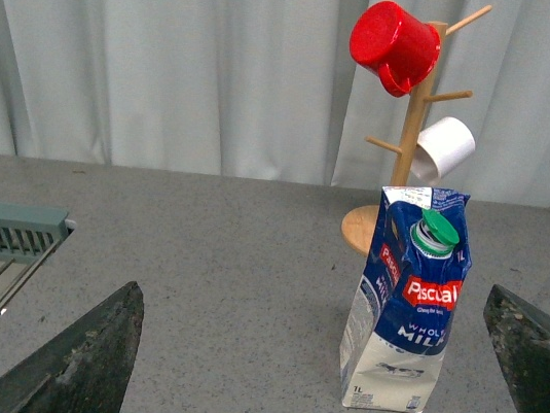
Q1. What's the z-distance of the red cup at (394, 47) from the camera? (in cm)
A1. around 40.4 centimeters

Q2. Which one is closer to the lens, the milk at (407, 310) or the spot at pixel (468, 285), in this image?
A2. the milk at (407, 310)

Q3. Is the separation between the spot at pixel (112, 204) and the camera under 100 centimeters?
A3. yes

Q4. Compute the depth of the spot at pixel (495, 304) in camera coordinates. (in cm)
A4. around 9.6 centimeters

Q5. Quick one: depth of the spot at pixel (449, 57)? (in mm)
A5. around 579 millimeters

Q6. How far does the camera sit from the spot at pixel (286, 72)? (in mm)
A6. around 632 millimeters

